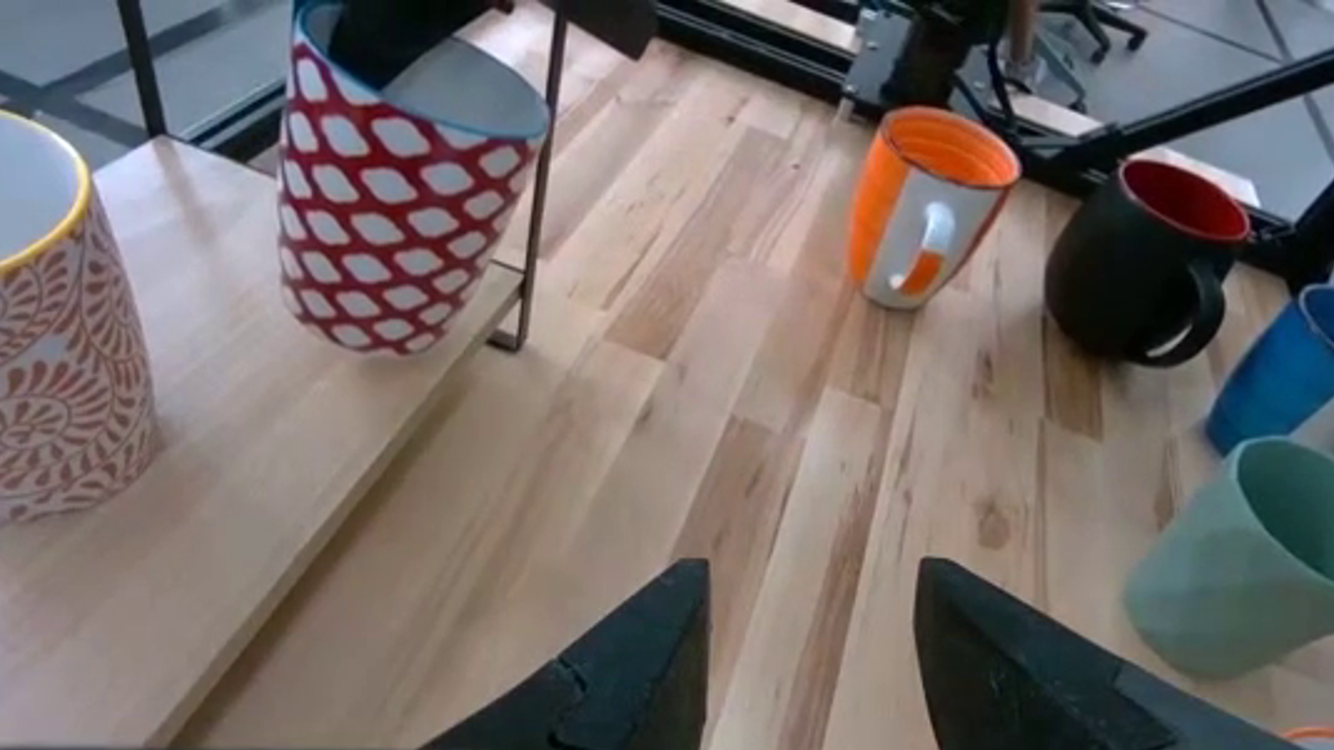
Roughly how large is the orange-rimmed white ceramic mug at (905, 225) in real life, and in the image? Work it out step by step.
Real size ≈ 12.2 cm
Edges: (865, 295), (967, 121)
Size in the image = √((967 - 865)² + (295 - 121)²) = 202 px
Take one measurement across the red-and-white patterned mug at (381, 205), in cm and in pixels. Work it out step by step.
Real size ≈ 11.4 cm
Edges: (340, 345), (427, 54)
Size in the image = √((427 - 340)² + (345 - 54)²) = 304 px
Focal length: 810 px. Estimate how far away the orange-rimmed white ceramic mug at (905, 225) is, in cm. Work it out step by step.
Distance from the camera = focal length × real size / size in the image = 810 × 12.2 / 202 = 48.9 cm
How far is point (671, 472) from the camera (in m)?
0.400
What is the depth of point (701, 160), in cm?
58.9
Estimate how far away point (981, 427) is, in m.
0.480
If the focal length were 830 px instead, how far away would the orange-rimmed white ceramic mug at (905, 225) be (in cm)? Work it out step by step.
Distance from the camera = focal length × real size / size in the image = 830 × 12.2 / 202 = 50.1 cm
